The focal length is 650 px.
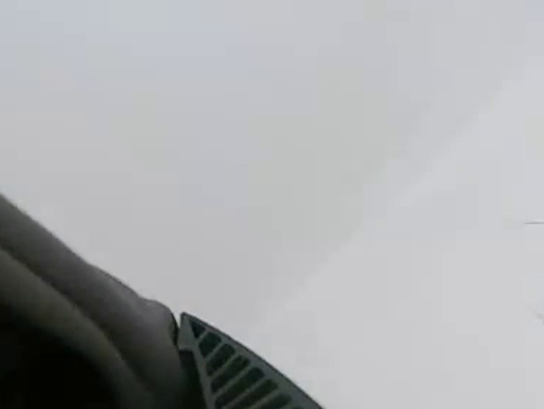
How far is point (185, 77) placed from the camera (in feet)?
1.34

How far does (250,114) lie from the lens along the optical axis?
42.8 centimetres

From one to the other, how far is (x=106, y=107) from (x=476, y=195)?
25.2 centimetres

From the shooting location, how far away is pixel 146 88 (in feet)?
1.33

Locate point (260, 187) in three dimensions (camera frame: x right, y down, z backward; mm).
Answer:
(-8, -12, -445)

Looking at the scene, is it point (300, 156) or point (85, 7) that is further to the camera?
point (300, 156)

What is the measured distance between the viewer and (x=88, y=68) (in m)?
0.39

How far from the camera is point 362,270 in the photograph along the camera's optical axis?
1.511ft

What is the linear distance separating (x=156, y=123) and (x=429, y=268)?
20.4 centimetres

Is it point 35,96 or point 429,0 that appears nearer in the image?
point 35,96

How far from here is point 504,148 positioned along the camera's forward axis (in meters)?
0.46

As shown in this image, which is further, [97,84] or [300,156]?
[300,156]

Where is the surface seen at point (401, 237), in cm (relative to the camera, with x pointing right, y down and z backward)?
(8.9, 2.3, -45.9)

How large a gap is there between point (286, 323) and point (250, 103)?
0.517 feet

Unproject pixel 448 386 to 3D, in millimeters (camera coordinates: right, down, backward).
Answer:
(108, 113, -415)

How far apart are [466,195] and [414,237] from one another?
0.04 meters

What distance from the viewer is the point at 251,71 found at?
420 mm

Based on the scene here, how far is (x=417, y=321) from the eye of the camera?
43.5 centimetres

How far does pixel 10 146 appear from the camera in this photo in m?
0.39

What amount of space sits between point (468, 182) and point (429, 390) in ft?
0.46

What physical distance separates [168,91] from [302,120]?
9.2 centimetres
